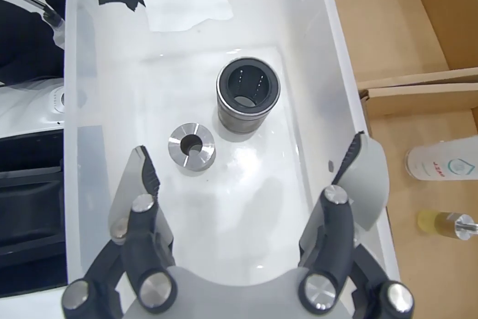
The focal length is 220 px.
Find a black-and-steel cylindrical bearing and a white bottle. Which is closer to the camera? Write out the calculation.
Black-and-steel cylindrical bearing: at (246, 94), depth ≈ 21.8 cm
White bottle: at (469, 157), depth ≈ 17.3 cm
Depths: 17.3 < 21.8
Closer: white bottle
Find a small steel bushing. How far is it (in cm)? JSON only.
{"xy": [190, 145], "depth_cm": 19.3}
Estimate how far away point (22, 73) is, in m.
0.439
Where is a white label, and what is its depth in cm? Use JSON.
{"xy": [186, 4], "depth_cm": 18.7}
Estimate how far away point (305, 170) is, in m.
0.236
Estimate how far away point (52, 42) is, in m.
0.437
